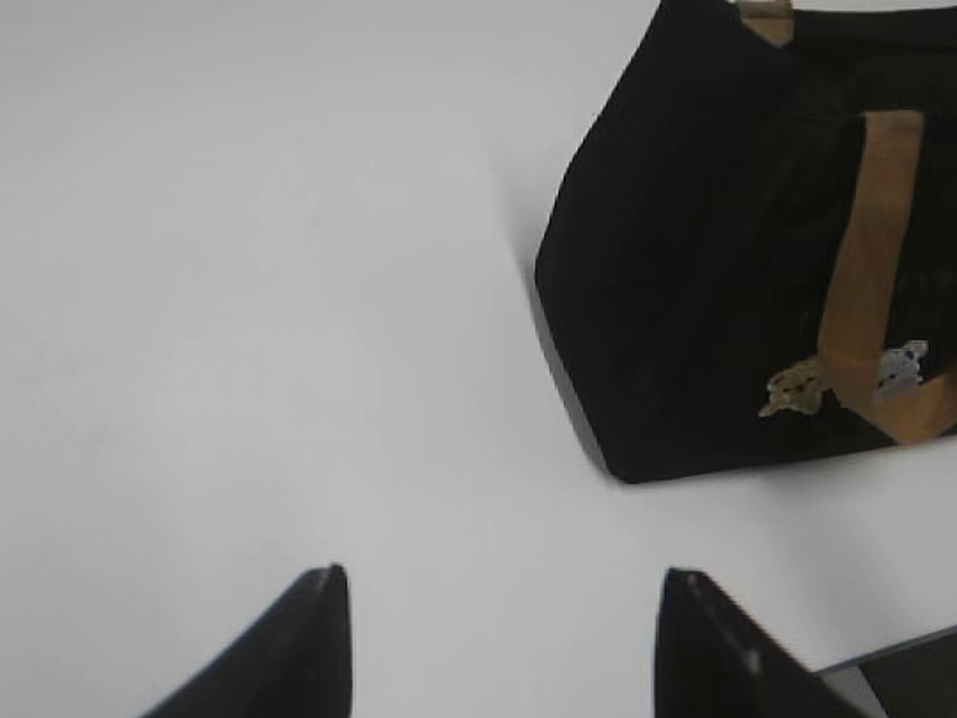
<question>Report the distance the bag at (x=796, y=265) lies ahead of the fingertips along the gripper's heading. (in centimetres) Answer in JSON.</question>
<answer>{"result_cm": 20}</answer>
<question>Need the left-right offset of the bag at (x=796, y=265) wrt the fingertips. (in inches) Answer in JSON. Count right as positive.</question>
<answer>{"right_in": 4}</answer>
